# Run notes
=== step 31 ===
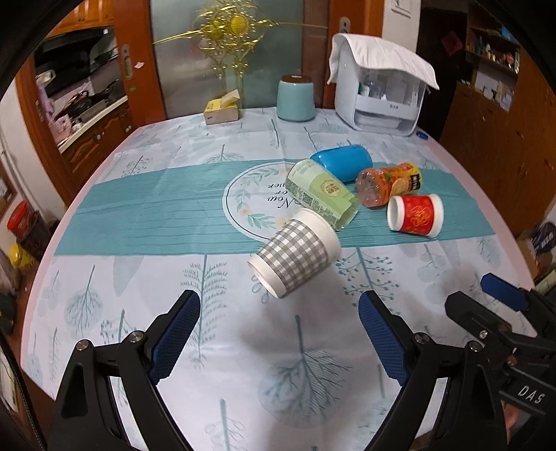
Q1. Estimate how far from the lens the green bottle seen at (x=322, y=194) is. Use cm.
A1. 27.9 cm

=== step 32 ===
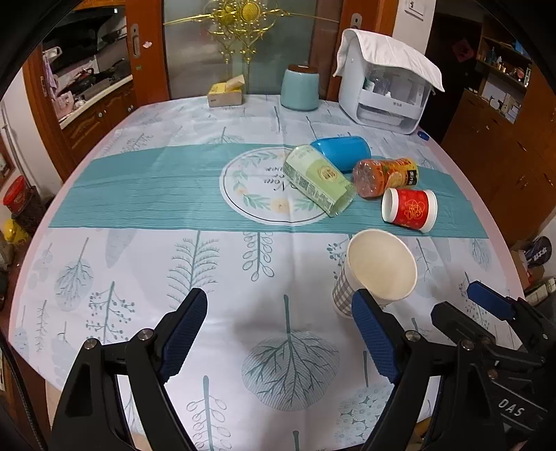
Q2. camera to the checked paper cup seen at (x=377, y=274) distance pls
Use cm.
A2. 17.5 cm

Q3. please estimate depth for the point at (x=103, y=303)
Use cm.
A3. 19.7 cm

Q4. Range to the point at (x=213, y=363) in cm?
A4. 18.2 cm

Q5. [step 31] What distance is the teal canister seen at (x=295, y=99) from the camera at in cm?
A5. 50.6 cm

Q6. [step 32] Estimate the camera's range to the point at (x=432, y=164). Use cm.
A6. 46.5 cm

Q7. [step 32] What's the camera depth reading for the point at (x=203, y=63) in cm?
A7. 54.1 cm

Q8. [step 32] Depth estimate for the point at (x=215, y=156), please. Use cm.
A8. 38.0 cm

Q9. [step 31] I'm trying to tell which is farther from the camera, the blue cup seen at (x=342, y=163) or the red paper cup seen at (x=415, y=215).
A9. the blue cup

